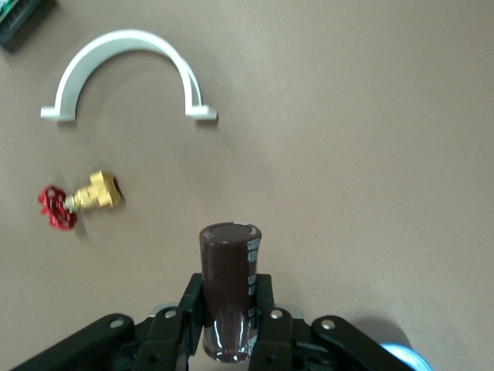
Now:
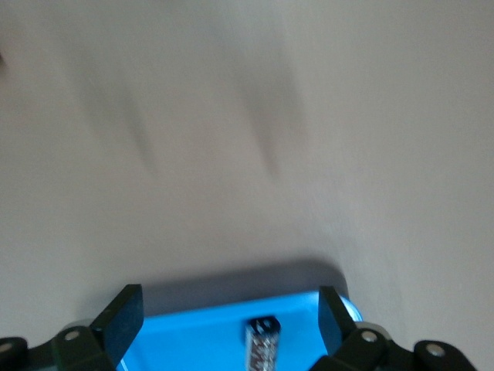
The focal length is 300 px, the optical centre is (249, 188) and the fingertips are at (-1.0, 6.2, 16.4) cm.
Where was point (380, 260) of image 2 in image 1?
[430, 310]
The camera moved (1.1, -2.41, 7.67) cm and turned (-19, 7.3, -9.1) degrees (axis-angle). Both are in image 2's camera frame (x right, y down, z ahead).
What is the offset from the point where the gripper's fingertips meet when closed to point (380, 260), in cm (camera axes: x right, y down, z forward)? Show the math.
Same point in image 1: (430, 310)
Lens distortion: small
Without the rotation = (430, 310) rotated by (19, -7.3, 9.1) degrees = (358, 221)
Shift in y = 221 - 260 = -39 px
Pixels from centre = 221 - 188 = 33 px
Depth = (focal length · move down - pixels from centre · move ahead) / shift = (300 · (-2.41) - 33 · 7.67) / (-39) = (-723 - 253.11) / (-39) = -976.11 / (-39) = 25.0 cm
Right of the camera = (x - centre x) · depth / focal length = (380 - 249) · 25.0 / 300 = 10.9 cm
Down from the camera = (y - centre y) · depth / focal length = (260 - 188) · 25.0 / 300 = 6.0 cm
Offset = (right, down, depth) - fingertips = (10.9, 6.0, 25.0) - (-1.0, 6.2, 16.4) = (11.9, -0.2, 8.6) cm
Between the fingers? no
